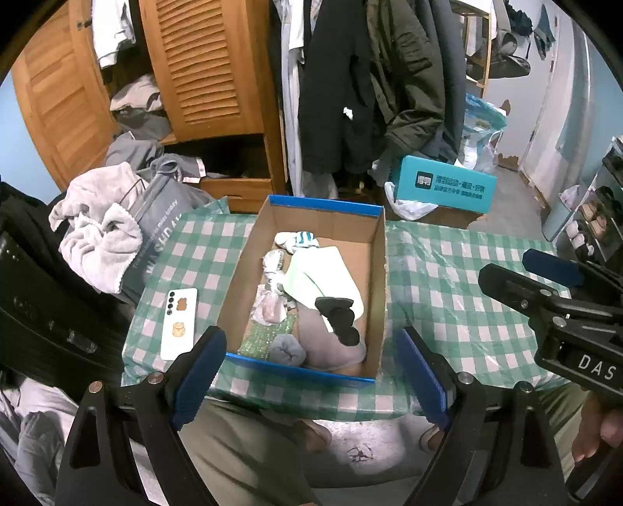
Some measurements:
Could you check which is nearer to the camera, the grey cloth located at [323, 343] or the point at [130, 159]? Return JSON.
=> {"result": "grey cloth located at [323, 343]"}
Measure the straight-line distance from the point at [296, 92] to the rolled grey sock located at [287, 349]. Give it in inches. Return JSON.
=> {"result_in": 26.9}
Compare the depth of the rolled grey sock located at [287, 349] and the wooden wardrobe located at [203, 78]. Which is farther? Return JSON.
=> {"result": "wooden wardrobe"}
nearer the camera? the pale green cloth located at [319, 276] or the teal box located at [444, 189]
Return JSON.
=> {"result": "pale green cloth"}
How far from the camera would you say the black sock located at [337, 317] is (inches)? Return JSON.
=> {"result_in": 14.5}
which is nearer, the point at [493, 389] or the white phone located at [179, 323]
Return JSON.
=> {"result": "point at [493, 389]"}
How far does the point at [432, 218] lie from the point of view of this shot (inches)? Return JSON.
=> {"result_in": 27.9}
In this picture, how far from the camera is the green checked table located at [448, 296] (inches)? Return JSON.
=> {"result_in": 17.0}
